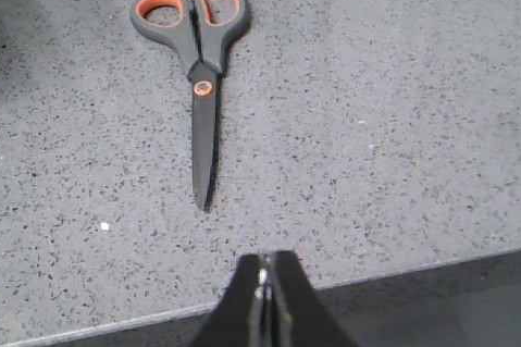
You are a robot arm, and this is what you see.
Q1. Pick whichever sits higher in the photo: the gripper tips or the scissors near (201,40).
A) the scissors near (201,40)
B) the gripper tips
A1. A

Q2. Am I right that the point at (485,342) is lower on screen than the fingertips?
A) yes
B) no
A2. A

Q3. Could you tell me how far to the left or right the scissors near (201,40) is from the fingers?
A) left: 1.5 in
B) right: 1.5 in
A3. A

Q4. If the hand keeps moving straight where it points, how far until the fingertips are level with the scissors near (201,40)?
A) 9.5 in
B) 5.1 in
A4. A

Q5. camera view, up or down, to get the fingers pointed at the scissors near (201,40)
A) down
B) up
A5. B

